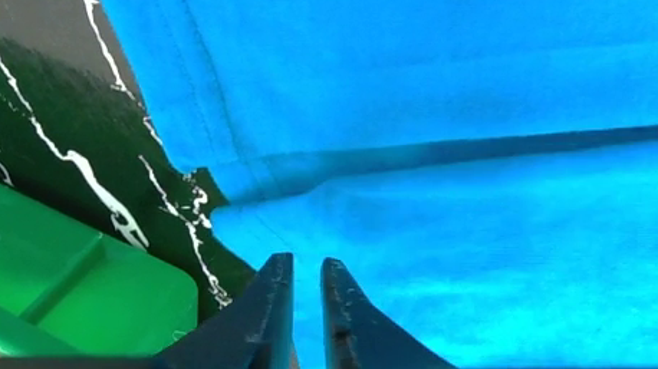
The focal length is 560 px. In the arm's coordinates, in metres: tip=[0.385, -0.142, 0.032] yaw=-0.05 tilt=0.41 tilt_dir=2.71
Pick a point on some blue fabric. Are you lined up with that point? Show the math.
Blue fabric: pixel (408, 48)
Spot straight below the gripper: (323, 237)
Gap right in the image ≈ 0.016 m
Gap up in the image ≈ 0.059 m
Image right, in the arm's axes = (cos(yaw), sin(yaw)) = (cos(-0.05), sin(-0.05)) = (0.999, -0.050)
Image up, in the arm's axes = (-sin(yaw), cos(yaw)) = (0.050, 0.999)
Move = gap right · image right + gap up · image up = 0.016 · (0.999, -0.050) + 0.059 · (0.050, 0.999) = (0.019, 0.058) m
Goal = tip + move = (0.385, -0.142) + (0.019, 0.058) = (0.404, -0.084) m
Distance to move = √(0.019² + 0.058²) = 0.061 m
Lined up (within 0.02 m)? 0.061 ≥ 0.02, so no
